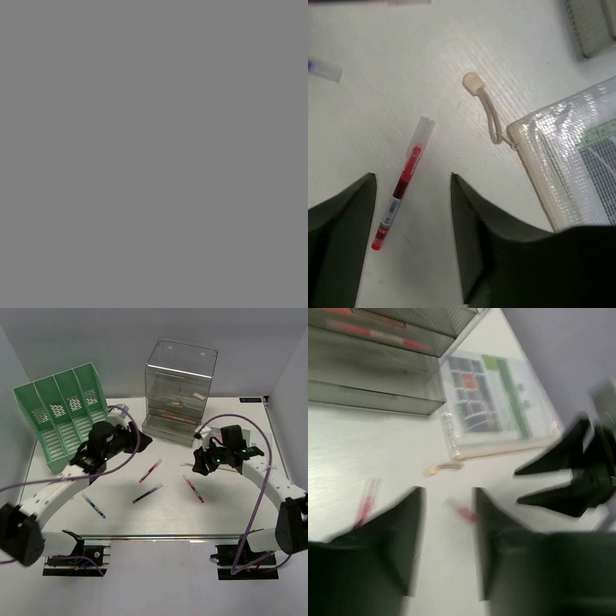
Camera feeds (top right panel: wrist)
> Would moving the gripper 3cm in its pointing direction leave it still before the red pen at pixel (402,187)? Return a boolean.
true
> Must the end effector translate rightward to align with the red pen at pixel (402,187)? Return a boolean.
false
